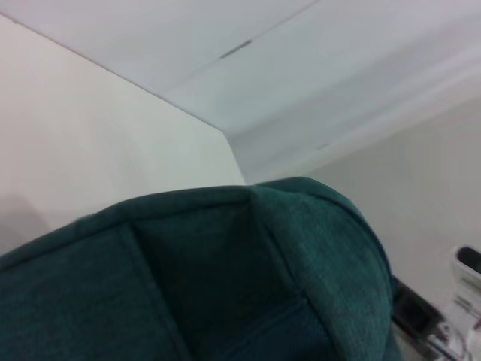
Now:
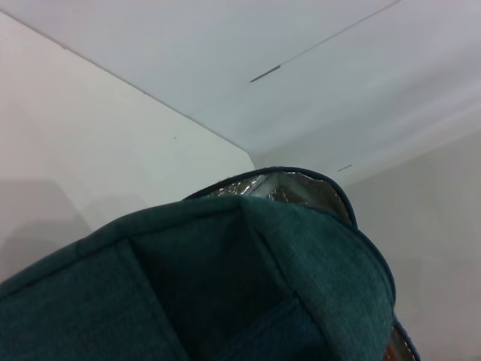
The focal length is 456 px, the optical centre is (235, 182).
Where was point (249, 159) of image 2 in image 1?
[224, 140]
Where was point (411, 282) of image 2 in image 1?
[389, 257]
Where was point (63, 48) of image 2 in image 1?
[16, 23]
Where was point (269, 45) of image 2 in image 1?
[238, 19]
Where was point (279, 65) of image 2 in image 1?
[250, 40]
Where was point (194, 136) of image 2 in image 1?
[164, 116]
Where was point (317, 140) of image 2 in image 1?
[293, 118]
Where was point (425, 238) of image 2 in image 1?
[402, 214]
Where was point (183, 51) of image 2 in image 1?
[147, 26]
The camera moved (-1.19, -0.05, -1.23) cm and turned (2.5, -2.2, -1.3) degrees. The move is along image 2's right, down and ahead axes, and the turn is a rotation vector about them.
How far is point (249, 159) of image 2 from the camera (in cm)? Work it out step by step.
Match in image 1: (224, 140)
Lens distortion: small
Corrected for the turn = (224, 140) rotated by (-2.5, 2.2, 1.3) degrees = (242, 160)
Disparity in x = 242 - 249 = -7 px, too small to triangulate
Estimated depth ~ 84.1 cm
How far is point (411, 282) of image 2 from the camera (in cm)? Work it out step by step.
Match in image 1: (389, 257)
Lens distortion: small
Corrected for the turn = (389, 257) rotated by (-2.5, 2.2, 1.3) degrees = (408, 283)
Disparity in x = 408 - 411 = -3 px, too small to triangulate
Estimated depth ~ 147.5 cm
